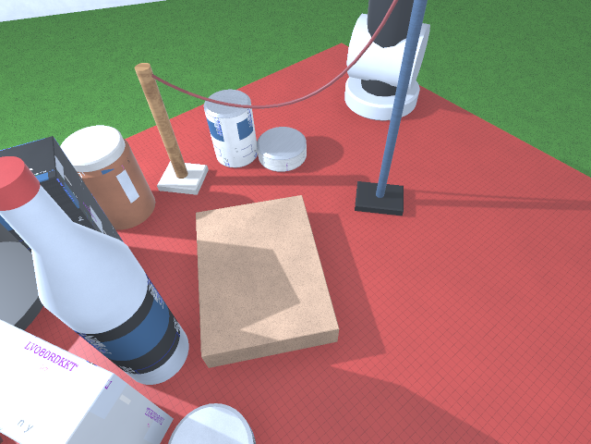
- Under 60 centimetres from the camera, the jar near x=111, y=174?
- Yes
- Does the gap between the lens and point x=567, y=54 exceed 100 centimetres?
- Yes
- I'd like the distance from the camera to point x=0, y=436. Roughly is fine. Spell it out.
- Forty-one centimetres
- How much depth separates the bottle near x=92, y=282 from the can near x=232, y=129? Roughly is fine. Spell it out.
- Thirty centimetres
